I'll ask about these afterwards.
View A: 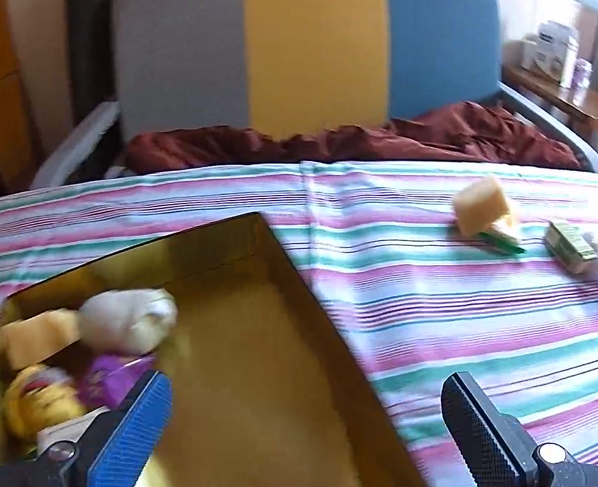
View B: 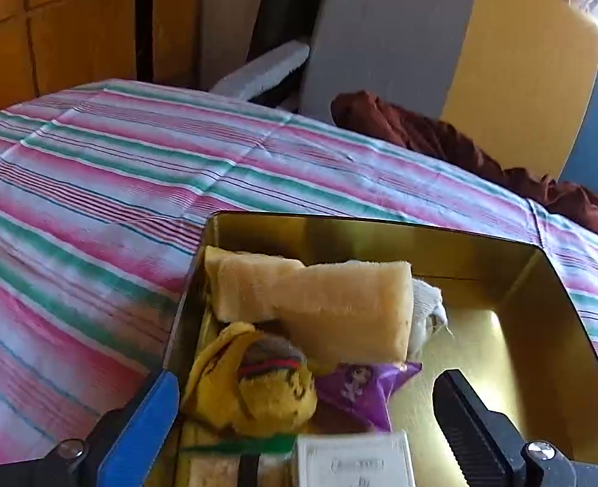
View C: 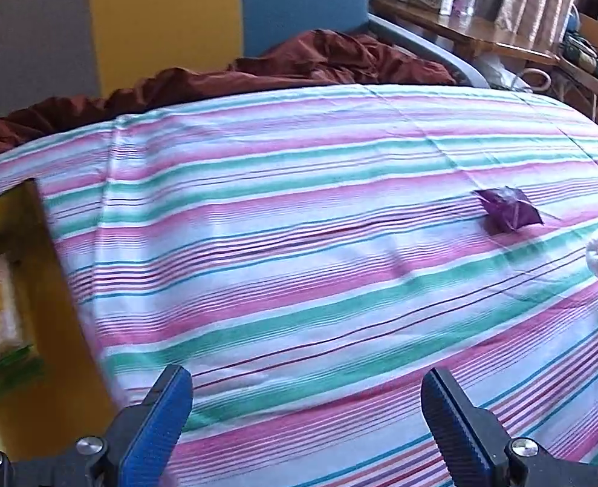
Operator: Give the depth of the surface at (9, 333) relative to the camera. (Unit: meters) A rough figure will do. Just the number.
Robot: 0.19
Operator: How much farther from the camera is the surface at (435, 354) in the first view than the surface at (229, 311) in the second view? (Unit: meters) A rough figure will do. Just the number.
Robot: 0.07
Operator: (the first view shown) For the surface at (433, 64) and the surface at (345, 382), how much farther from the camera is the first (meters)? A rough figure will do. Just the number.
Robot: 0.69
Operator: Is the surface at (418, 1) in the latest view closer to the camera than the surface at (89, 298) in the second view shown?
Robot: no
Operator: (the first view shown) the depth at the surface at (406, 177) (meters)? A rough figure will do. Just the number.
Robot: 0.50
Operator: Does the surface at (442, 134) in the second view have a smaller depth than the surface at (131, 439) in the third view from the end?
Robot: no
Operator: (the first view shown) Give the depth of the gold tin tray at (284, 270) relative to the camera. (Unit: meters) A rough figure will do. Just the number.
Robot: 0.31
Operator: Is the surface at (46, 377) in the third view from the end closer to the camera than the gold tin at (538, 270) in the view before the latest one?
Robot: yes
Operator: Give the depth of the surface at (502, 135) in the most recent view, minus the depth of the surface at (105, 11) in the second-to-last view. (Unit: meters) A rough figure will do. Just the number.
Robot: -0.28
